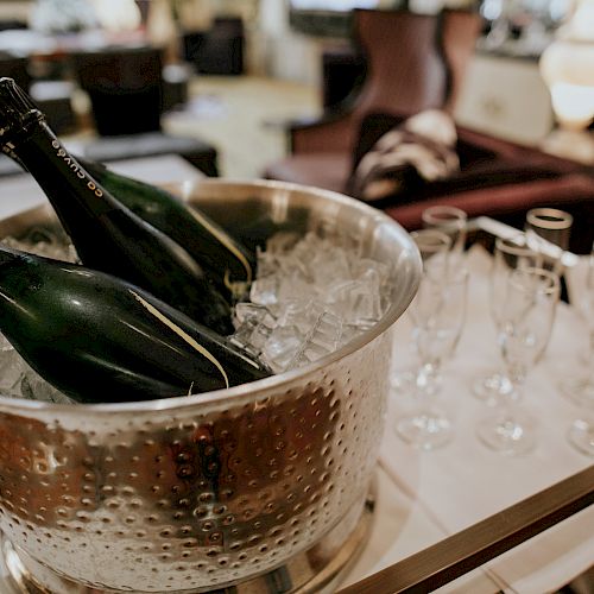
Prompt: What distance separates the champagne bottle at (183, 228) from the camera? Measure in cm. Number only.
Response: 85.7

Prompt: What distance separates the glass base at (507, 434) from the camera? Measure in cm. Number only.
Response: 85.6

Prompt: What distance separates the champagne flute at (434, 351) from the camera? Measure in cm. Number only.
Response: 86.9

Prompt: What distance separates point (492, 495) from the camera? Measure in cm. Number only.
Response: 80.8

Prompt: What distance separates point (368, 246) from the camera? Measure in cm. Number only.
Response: 81.4

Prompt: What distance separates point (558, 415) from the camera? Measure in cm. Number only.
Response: 88.4

